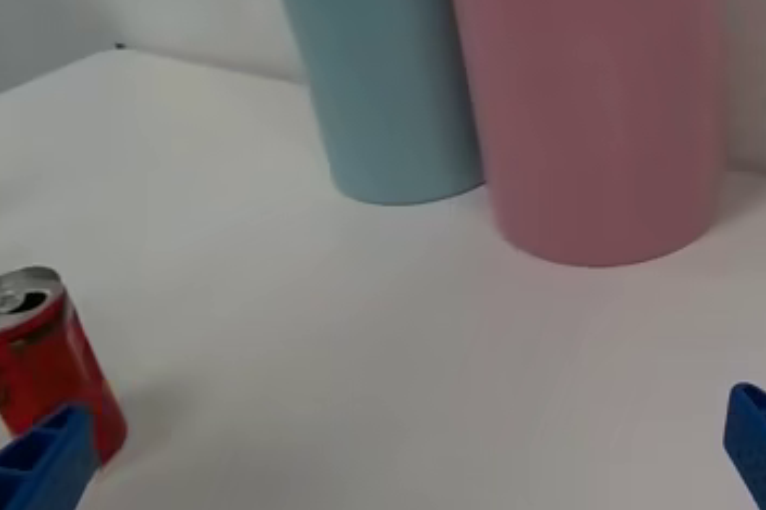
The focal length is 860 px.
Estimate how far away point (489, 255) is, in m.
0.552
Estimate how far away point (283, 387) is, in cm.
47.4
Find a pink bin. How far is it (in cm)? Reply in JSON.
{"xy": [589, 20], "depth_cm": 44.5}
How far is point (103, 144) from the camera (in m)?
0.846
